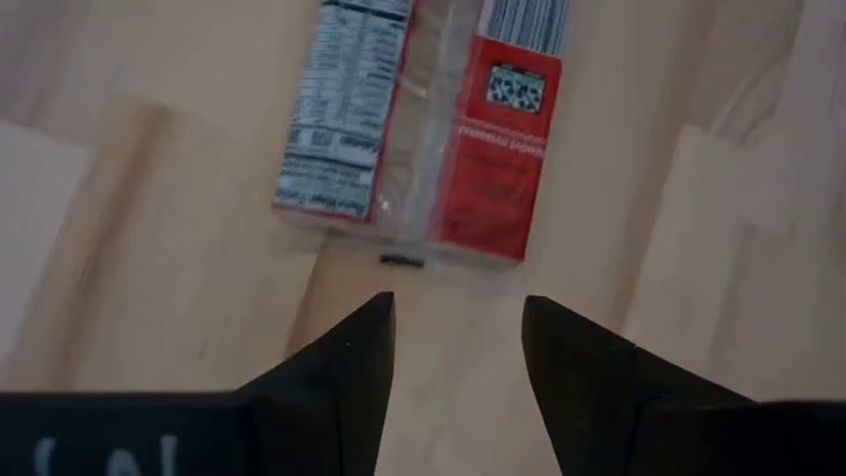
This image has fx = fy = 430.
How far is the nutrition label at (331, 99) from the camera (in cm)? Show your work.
Real size ≈ 3.4 cm
Edge pixels: (300, 92), (389, 112)
Size in pixels = sqrt((389 - 300)^2 + (112 - 92)^2) = 91 px
Depth = focal length * real size / size in pixels = 430 * 3.4 / 91 = 16.1 cm
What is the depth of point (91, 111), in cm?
16.2
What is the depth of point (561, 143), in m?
0.20
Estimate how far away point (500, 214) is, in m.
0.17
